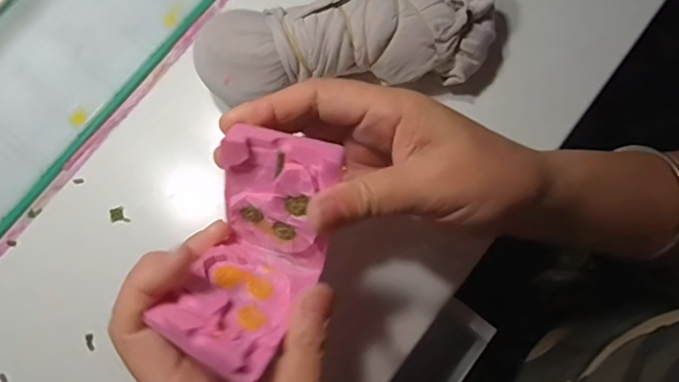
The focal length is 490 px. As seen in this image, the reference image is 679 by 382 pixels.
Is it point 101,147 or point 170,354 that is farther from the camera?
point 101,147

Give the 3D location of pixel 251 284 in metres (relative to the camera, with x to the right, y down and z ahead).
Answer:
(-0.042, 0.044, 0.228)

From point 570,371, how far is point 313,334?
0.687 ft

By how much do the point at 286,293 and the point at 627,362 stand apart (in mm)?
182

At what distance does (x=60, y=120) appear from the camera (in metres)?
0.333

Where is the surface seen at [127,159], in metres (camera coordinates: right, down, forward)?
(-0.154, -0.023, 0.340)

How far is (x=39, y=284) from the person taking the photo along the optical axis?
0.322 m

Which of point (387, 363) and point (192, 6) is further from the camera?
point (192, 6)

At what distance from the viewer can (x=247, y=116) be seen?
0.712 feet

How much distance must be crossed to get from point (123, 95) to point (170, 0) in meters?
0.079

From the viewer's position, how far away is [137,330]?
19.3 centimetres

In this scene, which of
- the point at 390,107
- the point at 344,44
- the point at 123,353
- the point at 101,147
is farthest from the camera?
the point at 101,147

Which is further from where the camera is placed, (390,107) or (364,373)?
(364,373)

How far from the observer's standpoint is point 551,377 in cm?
33.8

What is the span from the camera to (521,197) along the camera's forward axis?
22.1 cm

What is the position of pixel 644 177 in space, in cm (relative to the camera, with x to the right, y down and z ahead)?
(15.9, -0.7, 26.8)

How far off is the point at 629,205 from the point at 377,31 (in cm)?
17.0

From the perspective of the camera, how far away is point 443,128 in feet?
0.719

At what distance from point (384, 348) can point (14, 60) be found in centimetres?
33.0

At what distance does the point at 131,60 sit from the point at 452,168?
0.823ft

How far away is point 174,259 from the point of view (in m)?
0.194

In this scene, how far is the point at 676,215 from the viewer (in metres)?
0.275

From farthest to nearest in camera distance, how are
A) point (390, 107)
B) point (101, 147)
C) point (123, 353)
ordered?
point (101, 147) → point (390, 107) → point (123, 353)
